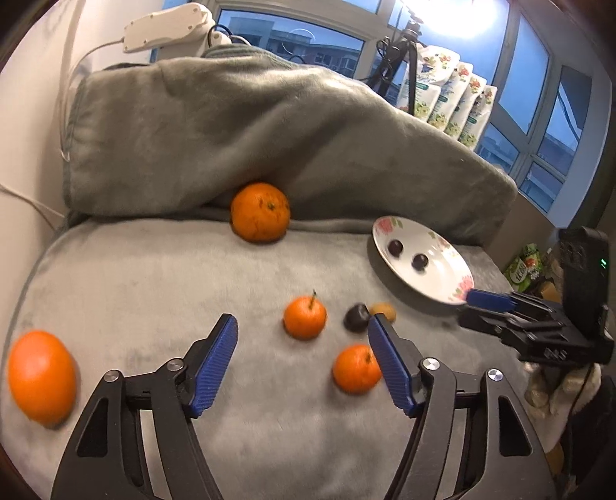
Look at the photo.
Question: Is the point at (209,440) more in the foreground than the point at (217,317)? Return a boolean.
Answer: True

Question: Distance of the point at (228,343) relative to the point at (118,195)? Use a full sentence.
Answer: Taking depth into account, the point at (118,195) and the point at (228,343) are 247 mm apart.

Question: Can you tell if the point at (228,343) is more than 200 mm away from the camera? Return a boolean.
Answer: False

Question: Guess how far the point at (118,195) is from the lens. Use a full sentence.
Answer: The depth of the point at (118,195) is 215 mm.

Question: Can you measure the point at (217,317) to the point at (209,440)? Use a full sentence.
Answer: Taking depth into account, the point at (217,317) and the point at (209,440) are 106 mm apart.

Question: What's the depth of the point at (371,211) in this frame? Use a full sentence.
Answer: The range from the camera to the point at (371,211) is 350 mm.

